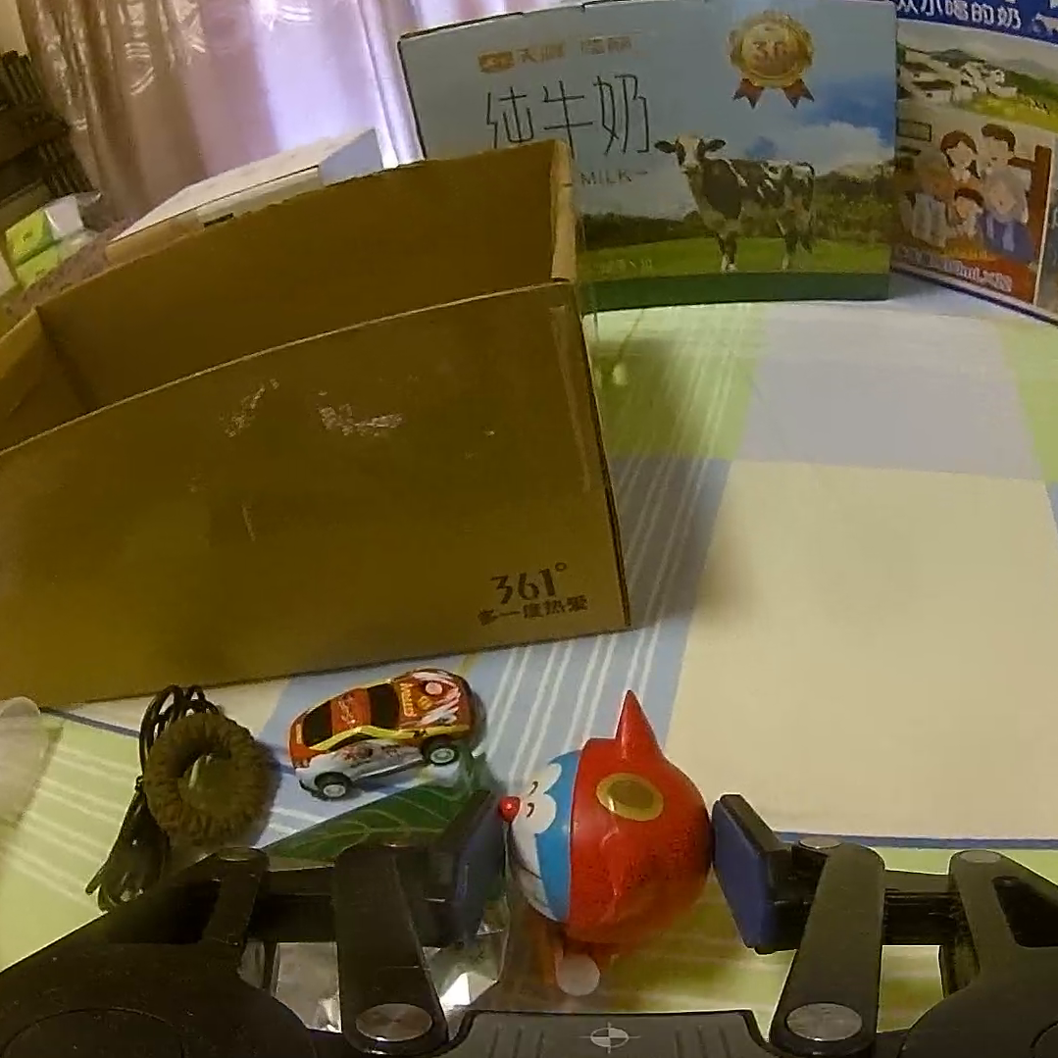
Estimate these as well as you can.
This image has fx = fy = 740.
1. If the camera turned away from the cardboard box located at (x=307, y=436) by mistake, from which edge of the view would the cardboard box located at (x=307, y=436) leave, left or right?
left
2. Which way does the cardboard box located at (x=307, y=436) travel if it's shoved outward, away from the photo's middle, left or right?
left
